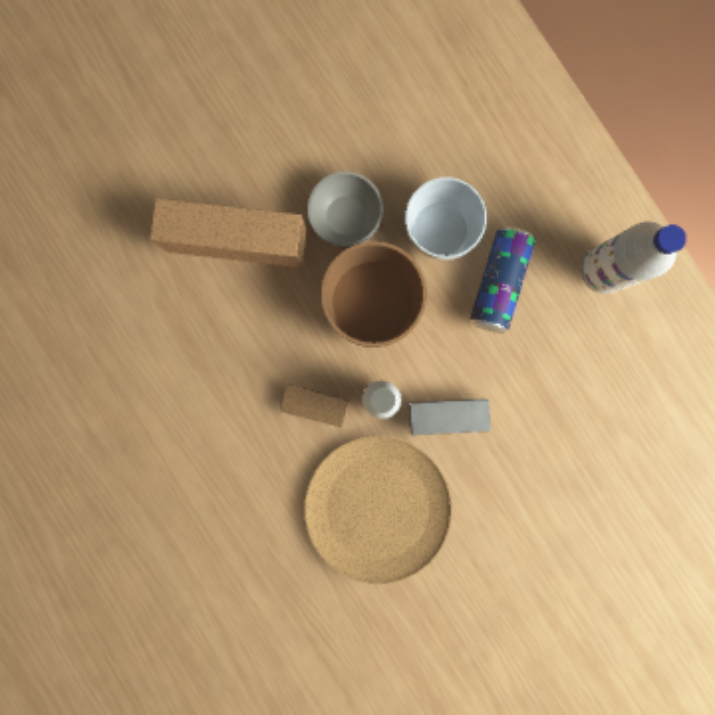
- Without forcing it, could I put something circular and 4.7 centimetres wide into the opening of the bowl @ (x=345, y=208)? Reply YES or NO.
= YES
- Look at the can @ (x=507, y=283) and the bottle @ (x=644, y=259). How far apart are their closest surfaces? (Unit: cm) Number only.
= 7.4
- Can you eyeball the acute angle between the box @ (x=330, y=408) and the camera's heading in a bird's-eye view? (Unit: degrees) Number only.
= 75
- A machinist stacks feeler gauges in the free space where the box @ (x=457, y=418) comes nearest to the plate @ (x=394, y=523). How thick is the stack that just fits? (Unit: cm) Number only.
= 1.1
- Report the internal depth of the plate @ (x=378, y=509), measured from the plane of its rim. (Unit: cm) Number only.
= 1.3
